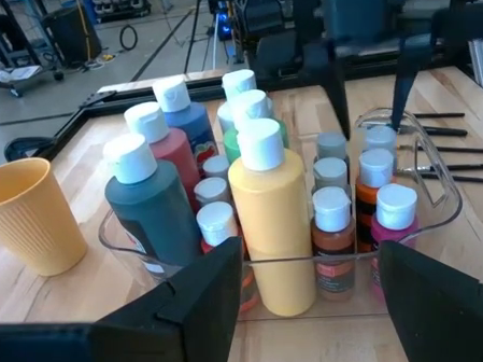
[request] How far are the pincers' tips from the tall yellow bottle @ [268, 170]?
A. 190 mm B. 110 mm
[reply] B
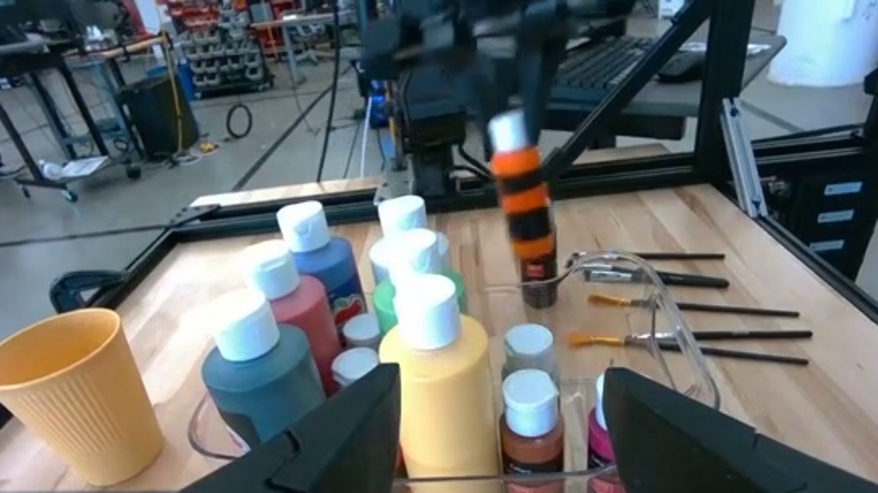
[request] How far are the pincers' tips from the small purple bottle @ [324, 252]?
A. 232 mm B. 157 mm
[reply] A
